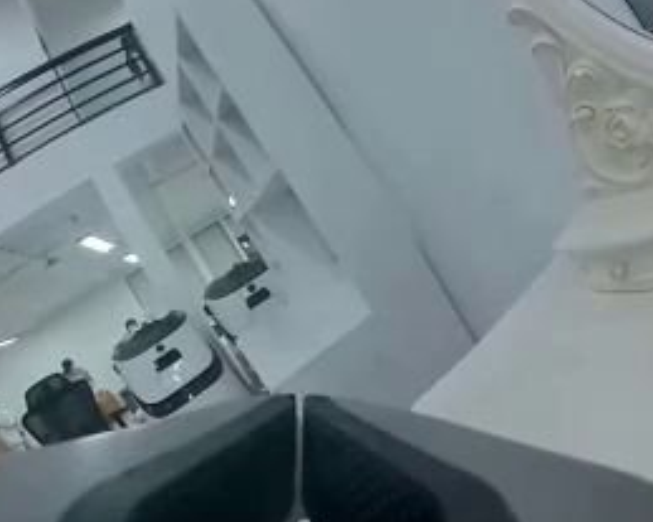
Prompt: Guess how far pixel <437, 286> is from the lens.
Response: 1186 millimeters

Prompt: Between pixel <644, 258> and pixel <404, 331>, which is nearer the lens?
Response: pixel <644, 258>

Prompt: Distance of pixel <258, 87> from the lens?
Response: 1051 millimeters

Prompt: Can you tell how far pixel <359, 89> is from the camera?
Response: 956 millimeters

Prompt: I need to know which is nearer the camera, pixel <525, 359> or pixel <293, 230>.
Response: pixel <525, 359>

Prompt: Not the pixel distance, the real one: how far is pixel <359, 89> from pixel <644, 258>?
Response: 783 millimeters

